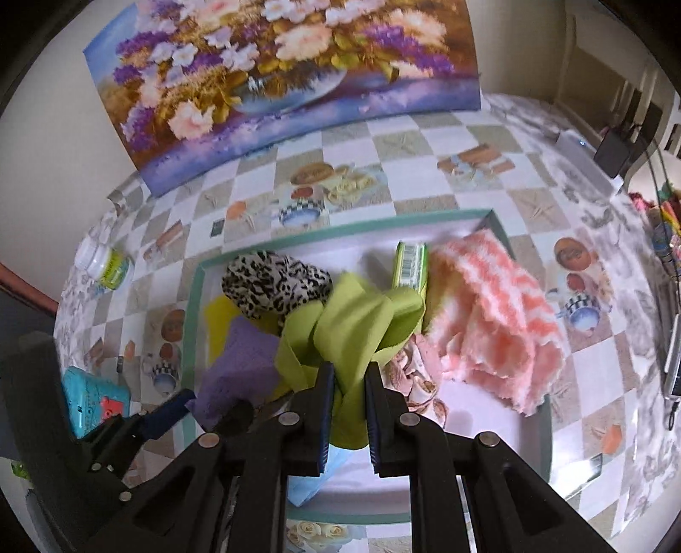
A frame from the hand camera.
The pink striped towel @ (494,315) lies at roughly fourteen centimetres from the camera.
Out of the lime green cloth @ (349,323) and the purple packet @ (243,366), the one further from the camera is the purple packet.
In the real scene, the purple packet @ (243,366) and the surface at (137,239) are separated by thirty-nine centimetres, point to point.
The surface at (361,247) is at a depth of twenty-four centimetres.
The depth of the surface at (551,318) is thirteen centimetres.
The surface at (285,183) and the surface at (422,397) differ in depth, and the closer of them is the surface at (422,397).
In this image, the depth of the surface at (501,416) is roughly sixteen centimetres.
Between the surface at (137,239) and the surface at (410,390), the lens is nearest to the surface at (410,390).
